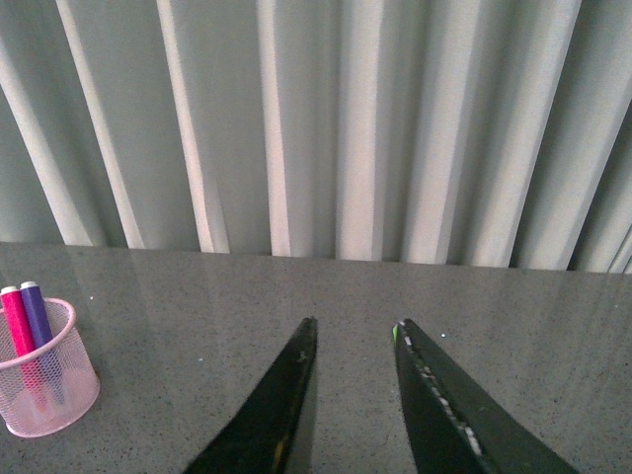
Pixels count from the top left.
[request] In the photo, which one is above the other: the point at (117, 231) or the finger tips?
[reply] the point at (117, 231)
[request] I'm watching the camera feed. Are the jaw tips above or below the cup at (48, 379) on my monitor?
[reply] above
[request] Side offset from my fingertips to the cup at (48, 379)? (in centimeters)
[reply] left: 24
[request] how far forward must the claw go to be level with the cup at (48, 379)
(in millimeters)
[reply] 153
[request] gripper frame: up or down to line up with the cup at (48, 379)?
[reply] down
